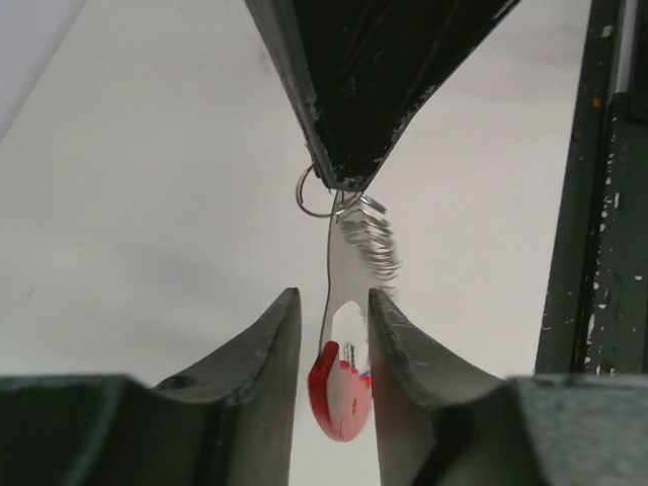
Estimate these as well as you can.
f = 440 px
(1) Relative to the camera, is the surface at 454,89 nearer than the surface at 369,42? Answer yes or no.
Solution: no
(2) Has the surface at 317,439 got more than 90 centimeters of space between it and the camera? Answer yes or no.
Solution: no
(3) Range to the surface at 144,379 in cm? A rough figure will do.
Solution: 43 centimeters
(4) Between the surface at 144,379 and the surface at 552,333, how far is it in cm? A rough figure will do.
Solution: 38 centimeters
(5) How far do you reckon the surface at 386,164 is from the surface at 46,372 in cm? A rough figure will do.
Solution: 42 centimeters
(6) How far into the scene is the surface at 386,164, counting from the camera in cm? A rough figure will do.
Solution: 45 centimeters
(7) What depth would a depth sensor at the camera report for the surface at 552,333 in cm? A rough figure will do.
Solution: 35 centimeters
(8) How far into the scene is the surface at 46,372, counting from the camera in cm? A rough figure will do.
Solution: 46 centimeters
